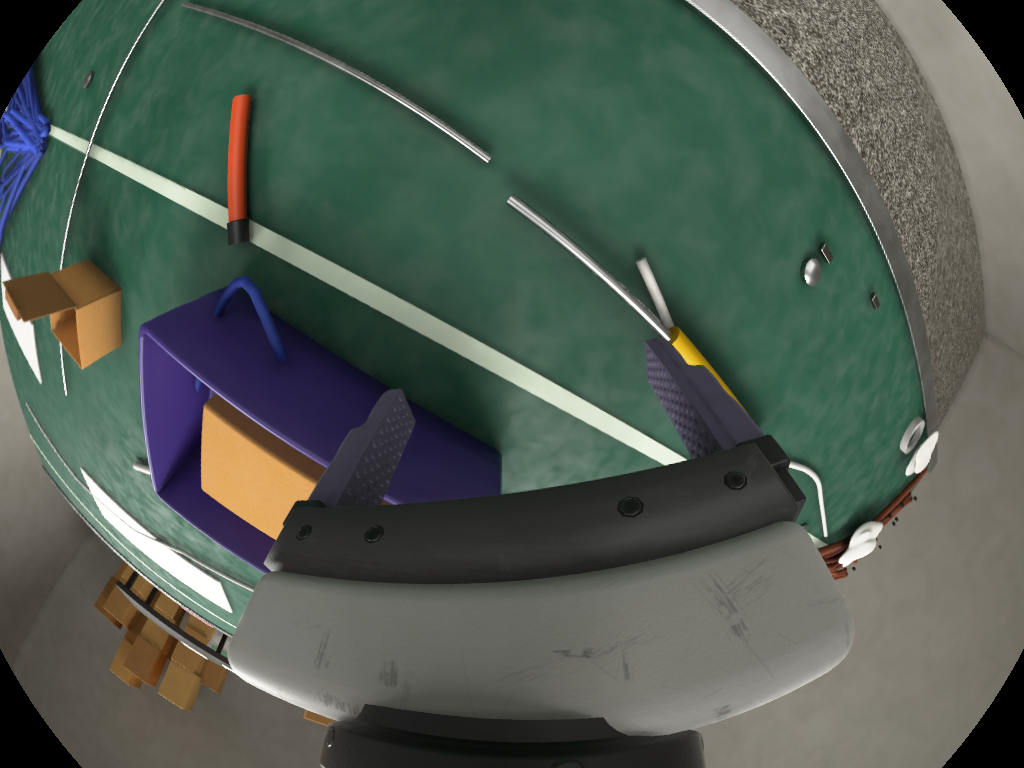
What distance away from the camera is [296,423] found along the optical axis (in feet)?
0.718

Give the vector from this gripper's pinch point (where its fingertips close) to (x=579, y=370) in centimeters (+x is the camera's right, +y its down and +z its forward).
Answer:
(6.0, -1.3, 17.6)

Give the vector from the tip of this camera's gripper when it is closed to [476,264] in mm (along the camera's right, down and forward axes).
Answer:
(-35, -101, 129)

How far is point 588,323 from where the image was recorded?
30.7 centimetres

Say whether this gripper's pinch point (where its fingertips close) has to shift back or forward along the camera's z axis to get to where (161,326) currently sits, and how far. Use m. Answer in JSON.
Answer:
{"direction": "forward", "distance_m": 0.021}

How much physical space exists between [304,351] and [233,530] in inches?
10.33

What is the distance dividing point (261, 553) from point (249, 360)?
26.1 cm

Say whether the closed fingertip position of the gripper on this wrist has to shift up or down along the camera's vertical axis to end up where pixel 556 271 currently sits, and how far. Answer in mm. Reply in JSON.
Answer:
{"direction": "up", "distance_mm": 96}

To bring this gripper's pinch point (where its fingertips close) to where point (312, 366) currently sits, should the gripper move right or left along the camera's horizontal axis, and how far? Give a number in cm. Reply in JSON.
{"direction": "left", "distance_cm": 18.3}

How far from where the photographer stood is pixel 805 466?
0.402 m

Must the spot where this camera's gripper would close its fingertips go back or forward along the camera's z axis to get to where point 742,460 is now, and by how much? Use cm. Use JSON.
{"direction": "back", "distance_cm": 9.7}

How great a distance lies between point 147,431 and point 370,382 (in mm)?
259

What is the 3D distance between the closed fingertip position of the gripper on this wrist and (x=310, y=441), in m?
0.167

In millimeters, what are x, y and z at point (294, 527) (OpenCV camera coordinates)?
(-53, 35, 68)

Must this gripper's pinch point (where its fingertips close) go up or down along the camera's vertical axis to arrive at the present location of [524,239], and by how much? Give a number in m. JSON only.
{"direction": "up", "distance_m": 0.120}

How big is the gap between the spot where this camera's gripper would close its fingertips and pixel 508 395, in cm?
18.8

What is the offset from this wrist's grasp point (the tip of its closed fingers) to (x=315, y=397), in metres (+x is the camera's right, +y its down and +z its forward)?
(-0.164, 0.011, 0.098)

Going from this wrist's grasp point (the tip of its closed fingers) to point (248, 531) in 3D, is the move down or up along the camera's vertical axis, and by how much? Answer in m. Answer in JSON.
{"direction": "down", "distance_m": 0.185}

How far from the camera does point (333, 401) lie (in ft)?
0.860

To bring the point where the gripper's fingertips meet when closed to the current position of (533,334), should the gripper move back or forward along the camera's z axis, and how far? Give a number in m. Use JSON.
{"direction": "forward", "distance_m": 0.159}
